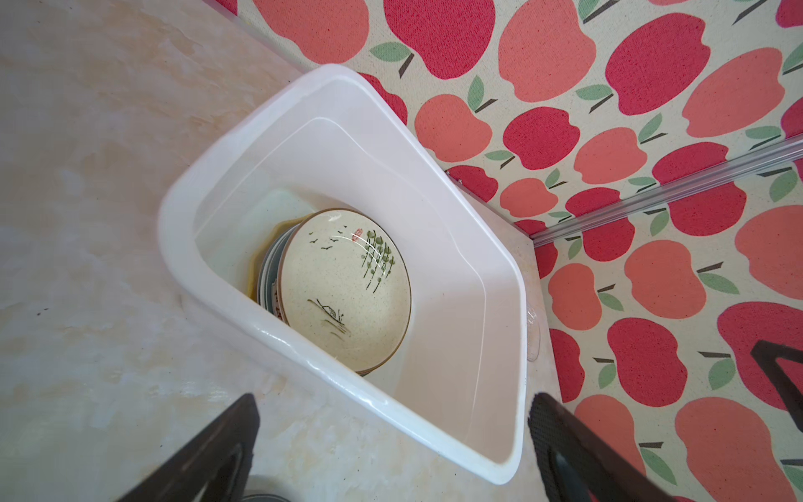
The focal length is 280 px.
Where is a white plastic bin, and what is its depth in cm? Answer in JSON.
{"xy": [324, 149], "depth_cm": 31.1}
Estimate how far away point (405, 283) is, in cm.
39.5
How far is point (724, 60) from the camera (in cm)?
48.1
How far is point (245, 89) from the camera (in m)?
0.385
